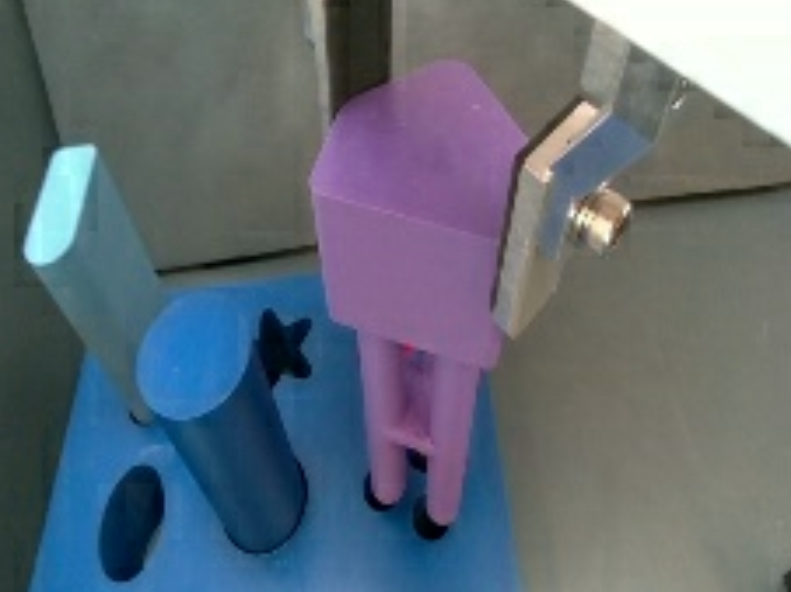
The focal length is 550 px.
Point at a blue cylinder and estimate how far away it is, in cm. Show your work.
Pixel: (197, 369)
Edges: (173, 441), (276, 405)
Span in pixels = sqrt((276 - 173)^2 + (441 - 405)^2) = 109 px
True span ≈ 3.9 cm
Distance = focal length * true span / span in pixels = 550 * 3.9 / 109 = 19.7 cm
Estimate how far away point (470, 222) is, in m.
0.149
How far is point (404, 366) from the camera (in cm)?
22.0
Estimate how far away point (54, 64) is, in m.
0.378
